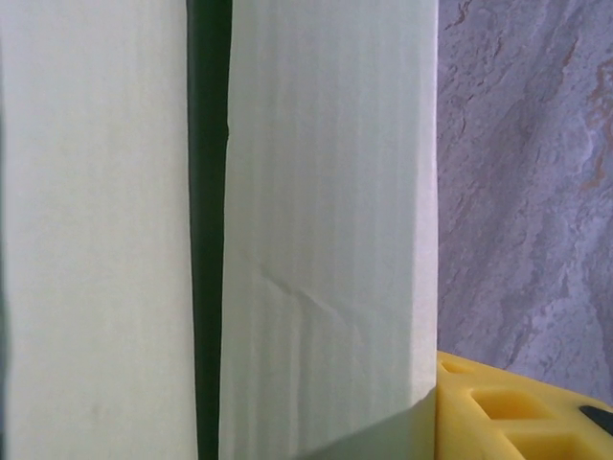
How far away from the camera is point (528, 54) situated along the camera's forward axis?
156 mm

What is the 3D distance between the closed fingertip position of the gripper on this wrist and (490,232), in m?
0.11

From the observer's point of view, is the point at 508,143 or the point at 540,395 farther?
the point at 508,143

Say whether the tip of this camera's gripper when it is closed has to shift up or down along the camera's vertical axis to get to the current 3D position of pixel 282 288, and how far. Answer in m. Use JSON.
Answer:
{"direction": "up", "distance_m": 0.025}

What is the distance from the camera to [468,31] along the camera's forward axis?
16.0cm

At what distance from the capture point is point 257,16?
0.07 metres

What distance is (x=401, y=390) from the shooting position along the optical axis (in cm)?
6.5

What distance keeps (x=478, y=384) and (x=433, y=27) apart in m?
0.07

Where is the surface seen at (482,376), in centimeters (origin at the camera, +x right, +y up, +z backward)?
(3.4, -2.9, -7.4)

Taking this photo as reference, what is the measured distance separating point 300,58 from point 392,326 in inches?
1.93

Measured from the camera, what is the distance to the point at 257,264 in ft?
0.21

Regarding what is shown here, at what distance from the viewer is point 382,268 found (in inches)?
2.60

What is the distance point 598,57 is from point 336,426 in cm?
17.6

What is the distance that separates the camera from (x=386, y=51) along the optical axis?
6.5 cm

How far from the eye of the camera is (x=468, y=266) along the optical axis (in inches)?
6.34

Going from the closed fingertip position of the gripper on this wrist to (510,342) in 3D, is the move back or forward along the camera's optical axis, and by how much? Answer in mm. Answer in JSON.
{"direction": "forward", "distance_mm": 65}

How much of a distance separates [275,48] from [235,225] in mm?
31

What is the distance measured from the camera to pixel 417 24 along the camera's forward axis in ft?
0.22

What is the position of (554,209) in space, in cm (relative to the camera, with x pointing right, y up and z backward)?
(10.1, 0.9, -15.5)

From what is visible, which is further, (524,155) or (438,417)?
(524,155)

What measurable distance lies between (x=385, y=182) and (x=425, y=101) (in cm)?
1.6

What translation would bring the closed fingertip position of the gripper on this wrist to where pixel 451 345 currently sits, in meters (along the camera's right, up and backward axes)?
(0.060, -0.015, -0.069)

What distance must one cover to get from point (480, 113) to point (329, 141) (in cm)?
12.2

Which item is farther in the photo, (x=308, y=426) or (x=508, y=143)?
(x=508, y=143)

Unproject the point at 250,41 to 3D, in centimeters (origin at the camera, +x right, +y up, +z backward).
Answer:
(-1.1, 3.3, -6.5)
